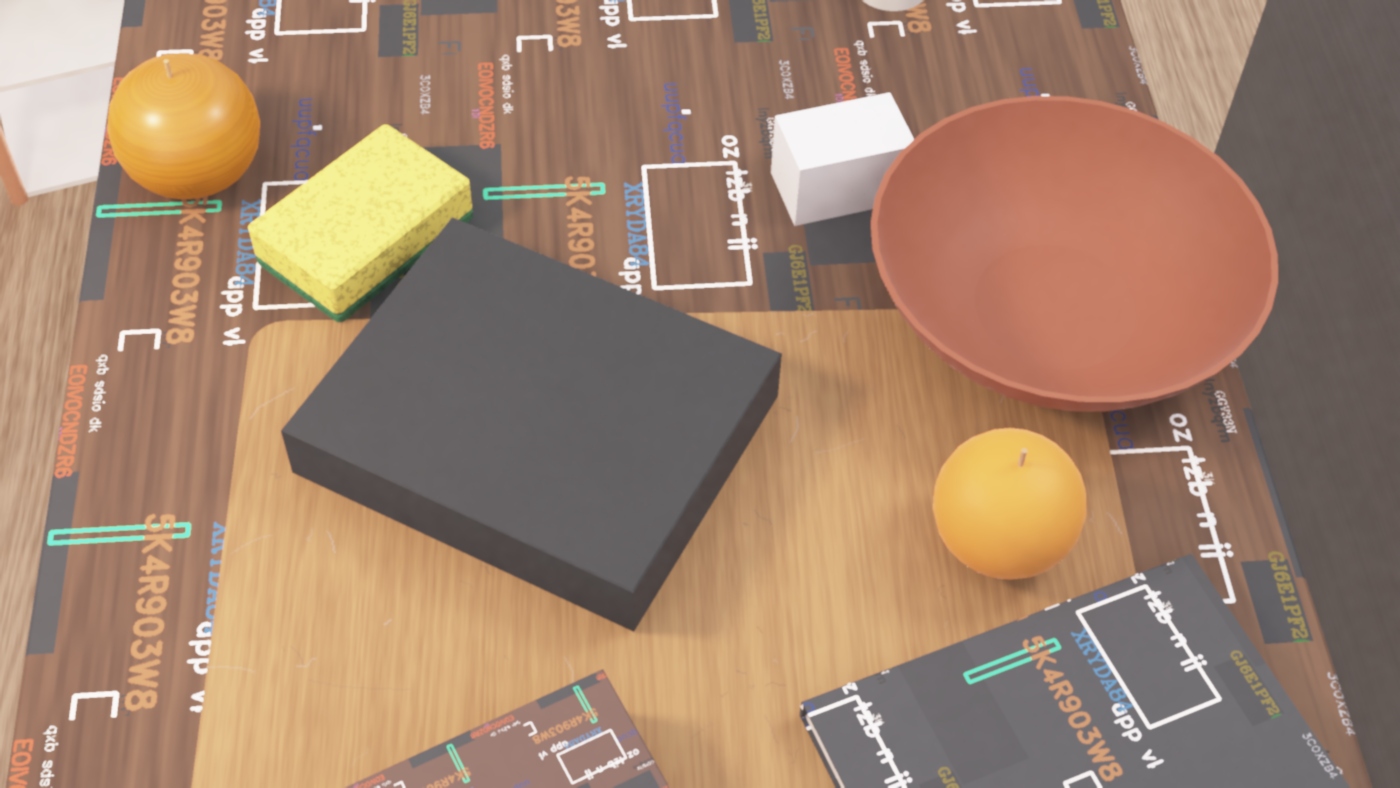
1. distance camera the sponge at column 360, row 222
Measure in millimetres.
893
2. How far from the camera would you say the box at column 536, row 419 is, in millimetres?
818
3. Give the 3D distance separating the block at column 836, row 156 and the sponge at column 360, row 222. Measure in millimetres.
233
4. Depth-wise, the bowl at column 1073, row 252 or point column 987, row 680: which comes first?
point column 987, row 680
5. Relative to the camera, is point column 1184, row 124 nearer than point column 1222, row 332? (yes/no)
no
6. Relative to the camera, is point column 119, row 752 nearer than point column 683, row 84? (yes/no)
yes
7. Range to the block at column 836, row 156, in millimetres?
909
